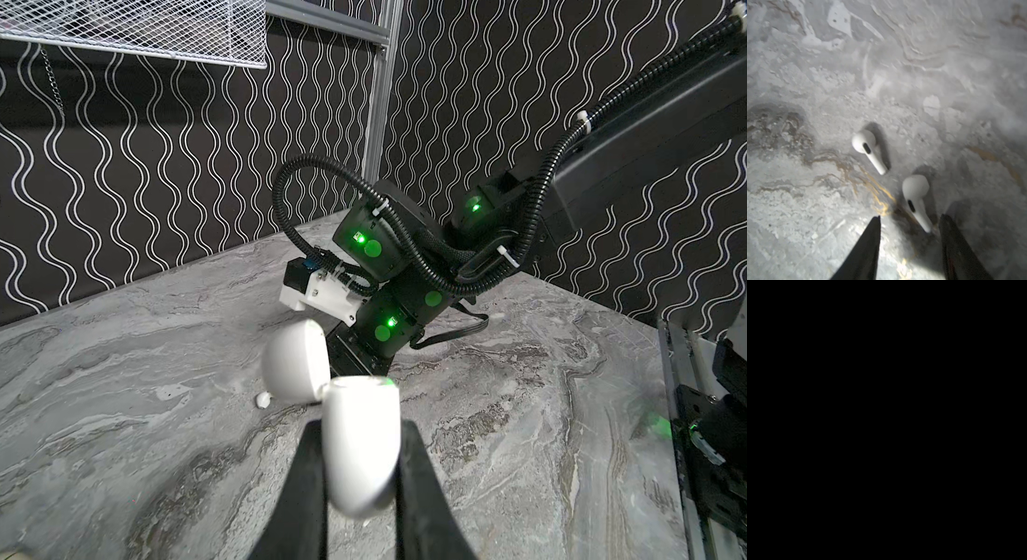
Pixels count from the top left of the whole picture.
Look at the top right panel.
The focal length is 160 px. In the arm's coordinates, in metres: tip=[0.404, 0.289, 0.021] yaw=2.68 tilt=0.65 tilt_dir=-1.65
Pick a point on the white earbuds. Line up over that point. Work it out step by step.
White earbuds: at (868, 147)
Going straight down, the gripper lands at: (912, 219)
Offset right in the picture ≈ -0.026 m
Offset up in the picture ≈ 0.044 m
Picture right, in the arm's axes = (cos(yaw), sin(yaw)) = (cos(2.68), sin(2.68)) = (-0.895, 0.445)
Picture up, in the arm's axes = (-sin(yaw), cos(yaw)) = (-0.445, -0.895)
Move = offset right × picture right + offset up × picture up = -0.026 × (-0.895, 0.445) + 0.044 × (-0.445, -0.895) = (0.004, -0.051) m
Goal = tip + move = (0.404, 0.289) + (0.004, -0.051) = (0.408, 0.238) m
Length of the move = √(0.004² + (-0.051)²) = 0.051 m
Lined up already (within 0.02 m)? 0.051 ≥ 0.02, so no
